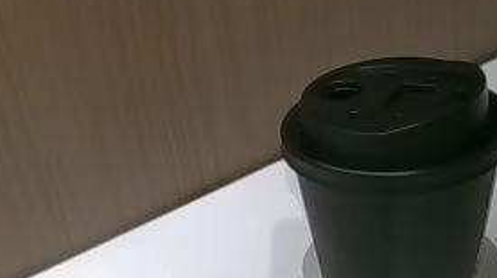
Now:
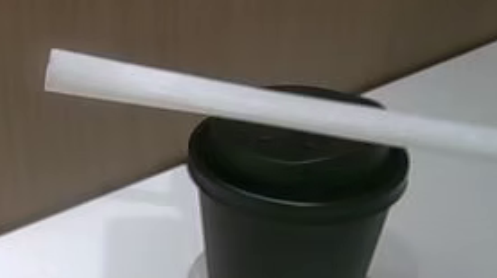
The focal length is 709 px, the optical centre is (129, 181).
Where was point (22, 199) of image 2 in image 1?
[140, 198]
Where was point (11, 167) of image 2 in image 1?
[127, 168]
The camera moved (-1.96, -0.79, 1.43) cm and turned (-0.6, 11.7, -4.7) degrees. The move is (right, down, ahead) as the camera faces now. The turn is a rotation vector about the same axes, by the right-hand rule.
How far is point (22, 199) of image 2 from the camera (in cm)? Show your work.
In image 1: (140, 198)
Lens distortion: small
Corrected for the turn = (140, 198) rotated by (0.6, -11.7, 4.7) degrees = (-7, 186)
Shift in x = -7 − 22 = -29 px
Pixels from centre = -7 − 129 = -136 px
Depth = (focal length × move right − pixels from centre × move ahead) ÷ shift = (709 × (-1.96) − (-136) × 1.43) ÷ (-29) = (-1389.64 − (-194.48)) ÷ (-29) = -1195.16 ÷ (-29) = 41.2 cm
